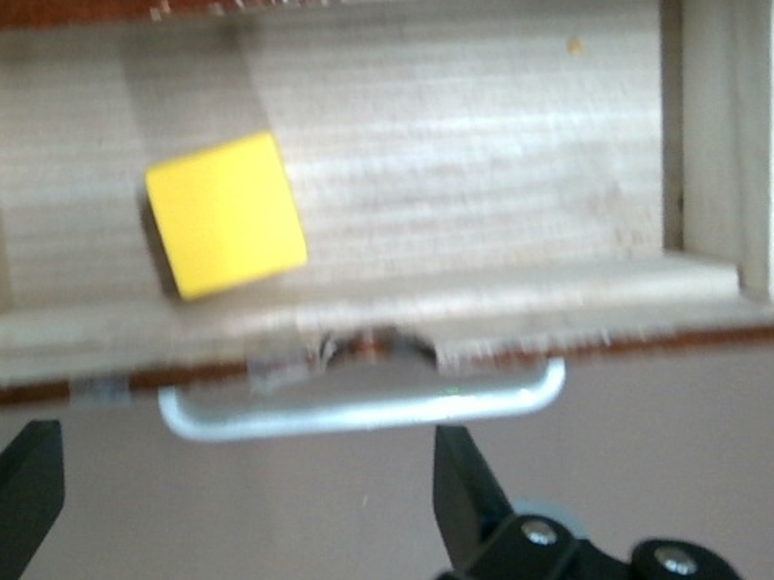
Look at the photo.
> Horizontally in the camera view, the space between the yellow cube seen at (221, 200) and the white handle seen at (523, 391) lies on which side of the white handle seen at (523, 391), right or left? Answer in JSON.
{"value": "left"}
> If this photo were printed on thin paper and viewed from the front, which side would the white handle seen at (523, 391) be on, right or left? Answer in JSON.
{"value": "right"}
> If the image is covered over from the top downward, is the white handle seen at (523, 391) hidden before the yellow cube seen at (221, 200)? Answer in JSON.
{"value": "no"}
